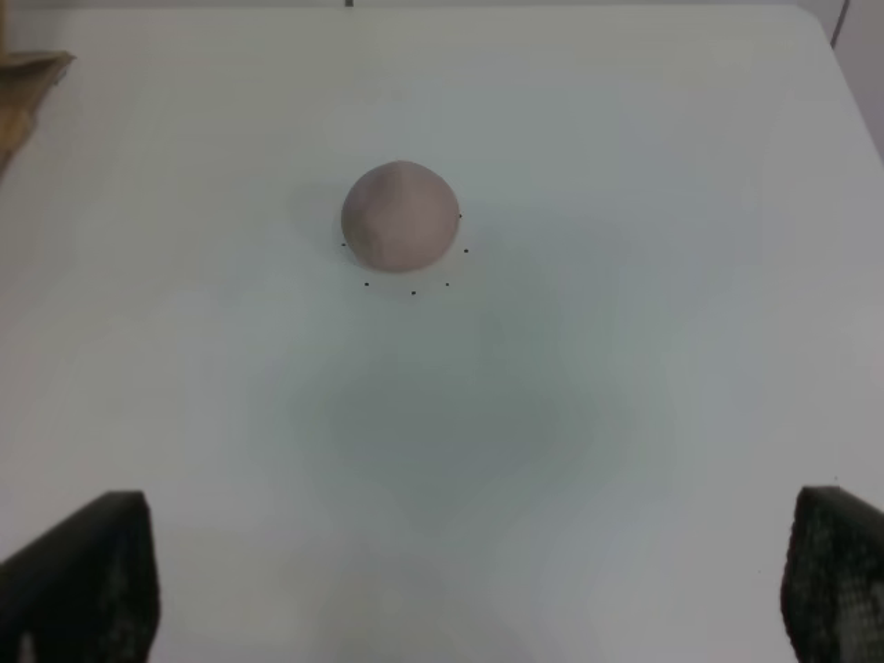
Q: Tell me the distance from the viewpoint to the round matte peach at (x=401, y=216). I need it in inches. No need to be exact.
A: 19 inches
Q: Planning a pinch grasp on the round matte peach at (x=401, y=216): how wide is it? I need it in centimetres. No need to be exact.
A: 7 centimetres
